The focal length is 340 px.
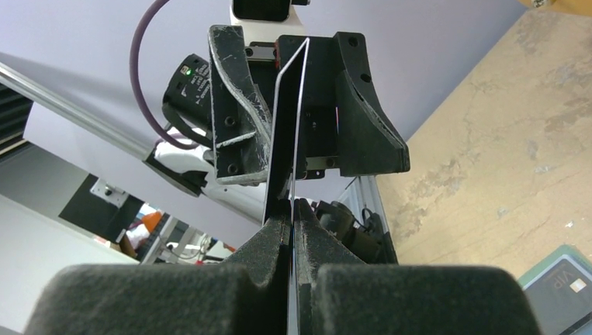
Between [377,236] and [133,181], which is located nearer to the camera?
[377,236]

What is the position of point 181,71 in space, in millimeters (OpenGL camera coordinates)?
(-96, 81, -284)

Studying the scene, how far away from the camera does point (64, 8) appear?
2.338ft

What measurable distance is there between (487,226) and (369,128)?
34.3 cm

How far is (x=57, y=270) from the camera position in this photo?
97.89 inches

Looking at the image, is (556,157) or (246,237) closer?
(556,157)

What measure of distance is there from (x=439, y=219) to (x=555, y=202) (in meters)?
0.172

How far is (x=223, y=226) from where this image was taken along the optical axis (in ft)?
3.769

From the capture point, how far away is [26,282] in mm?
2315

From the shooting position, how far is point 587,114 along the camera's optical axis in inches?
15.40

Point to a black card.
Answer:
(289, 126)

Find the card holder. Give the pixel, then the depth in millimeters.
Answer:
[590, 330], 273 millimeters

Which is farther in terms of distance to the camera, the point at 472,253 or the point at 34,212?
the point at 34,212

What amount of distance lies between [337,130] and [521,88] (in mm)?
432

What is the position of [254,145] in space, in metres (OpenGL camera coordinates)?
(-0.023, 0.012, -0.185)

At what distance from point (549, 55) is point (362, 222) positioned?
426 millimetres

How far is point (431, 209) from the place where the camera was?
552 mm

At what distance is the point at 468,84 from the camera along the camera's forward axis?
0.651 metres

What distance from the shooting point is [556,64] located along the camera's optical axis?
0.475 metres
